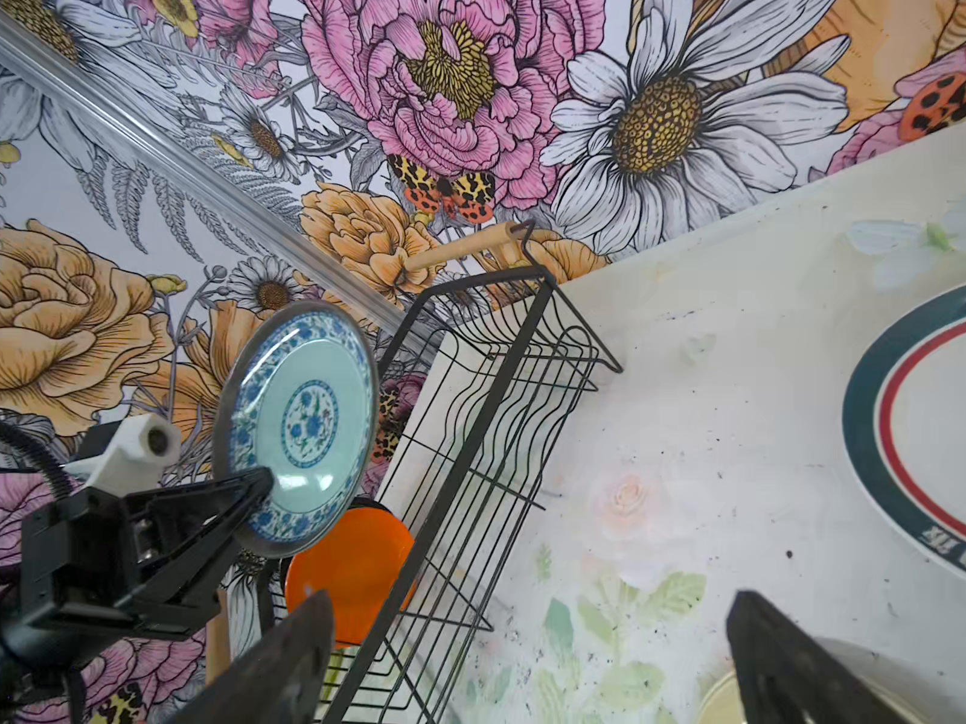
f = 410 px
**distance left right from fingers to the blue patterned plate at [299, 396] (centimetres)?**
left 15.7 centimetres

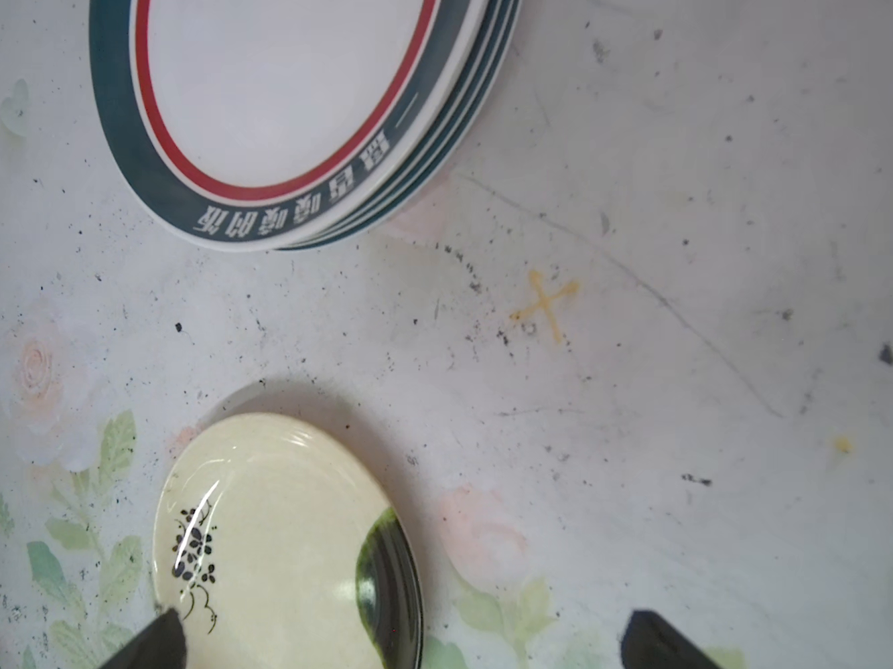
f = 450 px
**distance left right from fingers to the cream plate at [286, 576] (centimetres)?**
left 5.4 centimetres

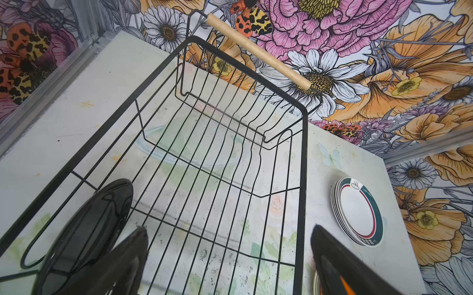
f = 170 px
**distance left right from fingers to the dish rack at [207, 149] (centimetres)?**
left 5.2 centimetres

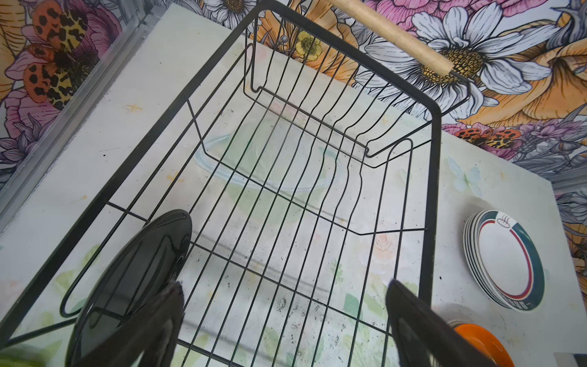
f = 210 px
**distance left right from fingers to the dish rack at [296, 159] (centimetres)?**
right 2.5 centimetres

